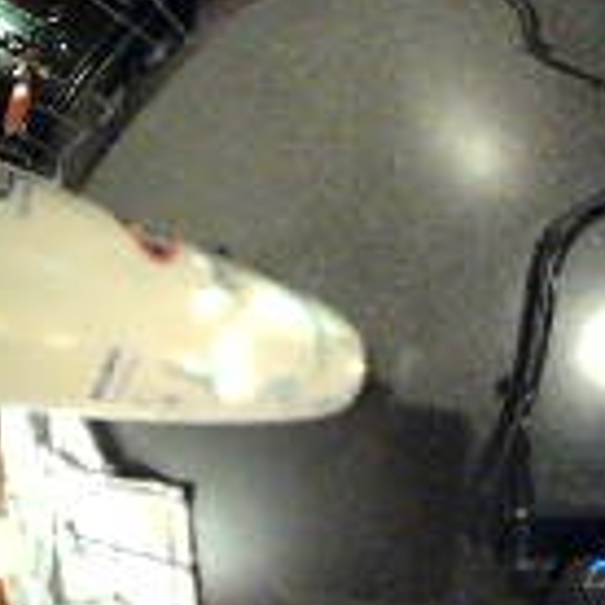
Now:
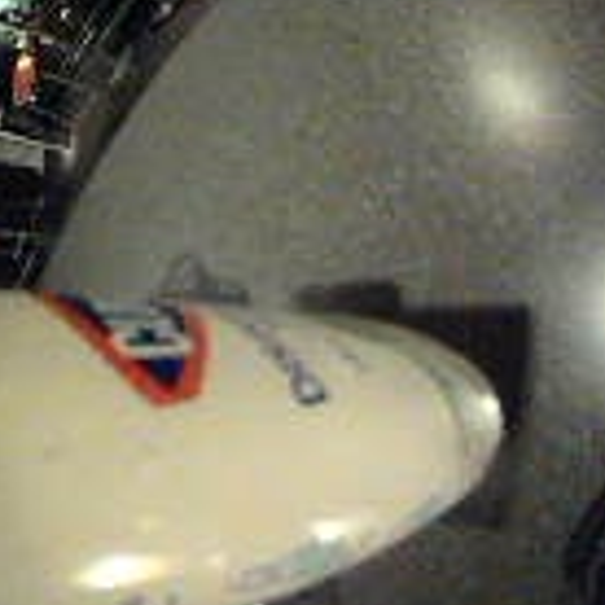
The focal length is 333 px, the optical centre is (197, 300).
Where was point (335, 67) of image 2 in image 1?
[276, 111]
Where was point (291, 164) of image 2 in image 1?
[236, 188]
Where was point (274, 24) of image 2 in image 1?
[235, 75]
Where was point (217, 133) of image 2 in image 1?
[182, 164]
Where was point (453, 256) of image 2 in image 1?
[354, 251]
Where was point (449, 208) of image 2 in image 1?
[352, 214]
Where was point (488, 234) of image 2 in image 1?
[382, 231]
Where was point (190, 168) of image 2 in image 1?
[159, 192]
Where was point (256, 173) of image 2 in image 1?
[209, 195]
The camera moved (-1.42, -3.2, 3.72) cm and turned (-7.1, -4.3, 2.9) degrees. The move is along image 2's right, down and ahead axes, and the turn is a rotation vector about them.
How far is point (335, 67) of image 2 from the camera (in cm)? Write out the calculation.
In image 1: (276, 111)
Lens distortion: too large to triangulate
Depth by eye ≈ 15.4 cm
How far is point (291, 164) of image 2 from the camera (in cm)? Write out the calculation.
In image 1: (236, 188)
Lens distortion: too large to triangulate
Depth by eye ≈ 17.8 cm
